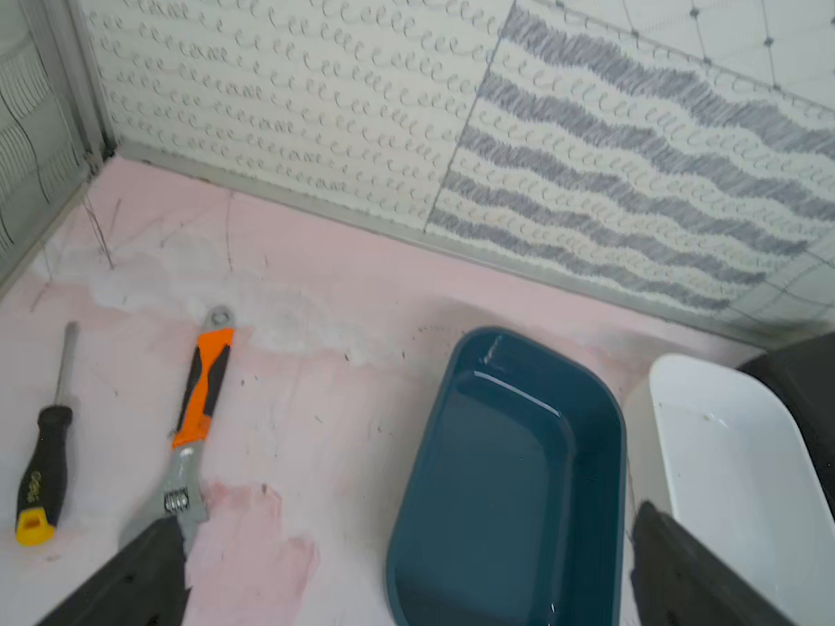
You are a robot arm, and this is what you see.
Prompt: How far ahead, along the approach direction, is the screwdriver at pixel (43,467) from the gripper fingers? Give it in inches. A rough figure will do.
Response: 7

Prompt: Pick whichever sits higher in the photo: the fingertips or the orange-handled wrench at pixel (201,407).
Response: The orange-handled wrench at pixel (201,407)

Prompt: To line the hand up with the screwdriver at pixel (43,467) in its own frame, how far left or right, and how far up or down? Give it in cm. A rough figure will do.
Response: left: 25, down: 16

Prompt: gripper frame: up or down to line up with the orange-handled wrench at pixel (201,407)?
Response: down

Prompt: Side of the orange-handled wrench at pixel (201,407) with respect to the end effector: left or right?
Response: left

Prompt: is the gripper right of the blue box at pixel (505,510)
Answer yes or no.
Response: No

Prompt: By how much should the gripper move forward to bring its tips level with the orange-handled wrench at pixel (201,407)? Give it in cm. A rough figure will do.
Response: 23

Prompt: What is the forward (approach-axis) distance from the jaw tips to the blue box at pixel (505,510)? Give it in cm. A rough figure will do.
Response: 21

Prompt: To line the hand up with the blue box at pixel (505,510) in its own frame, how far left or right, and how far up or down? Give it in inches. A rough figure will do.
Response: right: 3, down: 10

